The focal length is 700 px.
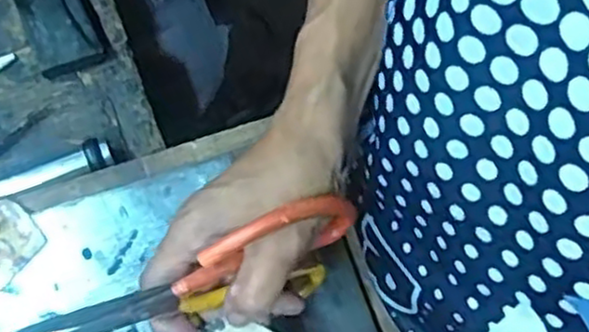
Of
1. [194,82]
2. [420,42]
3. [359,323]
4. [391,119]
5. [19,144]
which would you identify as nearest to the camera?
[420,42]

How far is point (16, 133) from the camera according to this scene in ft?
1.67

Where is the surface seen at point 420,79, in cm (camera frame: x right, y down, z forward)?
(5.3, -3.7, 31.0)

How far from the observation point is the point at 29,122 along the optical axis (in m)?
0.51

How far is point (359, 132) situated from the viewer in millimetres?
401

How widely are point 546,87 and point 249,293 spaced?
6.73 inches

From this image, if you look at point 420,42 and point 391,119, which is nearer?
point 420,42

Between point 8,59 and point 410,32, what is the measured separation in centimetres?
35.7

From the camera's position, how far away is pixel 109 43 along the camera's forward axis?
0.55 metres

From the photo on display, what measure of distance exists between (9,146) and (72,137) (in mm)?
48

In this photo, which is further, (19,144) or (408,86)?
(19,144)

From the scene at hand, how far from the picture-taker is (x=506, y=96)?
27.8cm

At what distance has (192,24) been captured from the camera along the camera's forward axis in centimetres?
141.6

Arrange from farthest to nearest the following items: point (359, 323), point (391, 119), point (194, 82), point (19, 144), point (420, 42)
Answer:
point (194, 82) → point (19, 144) → point (359, 323) → point (391, 119) → point (420, 42)

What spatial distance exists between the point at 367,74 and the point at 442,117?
0.09 m

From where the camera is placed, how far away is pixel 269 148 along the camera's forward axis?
0.37 meters

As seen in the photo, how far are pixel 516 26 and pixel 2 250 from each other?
349mm

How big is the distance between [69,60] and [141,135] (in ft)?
0.28

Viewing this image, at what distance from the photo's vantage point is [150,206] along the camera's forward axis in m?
0.46

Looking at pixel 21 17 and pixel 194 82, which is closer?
pixel 21 17

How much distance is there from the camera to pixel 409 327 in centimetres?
42.0

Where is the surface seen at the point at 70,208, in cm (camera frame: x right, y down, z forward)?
(-15.2, 2.9, 46.3)

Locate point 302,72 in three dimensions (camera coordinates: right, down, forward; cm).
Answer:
(0.4, -5.0, 37.7)
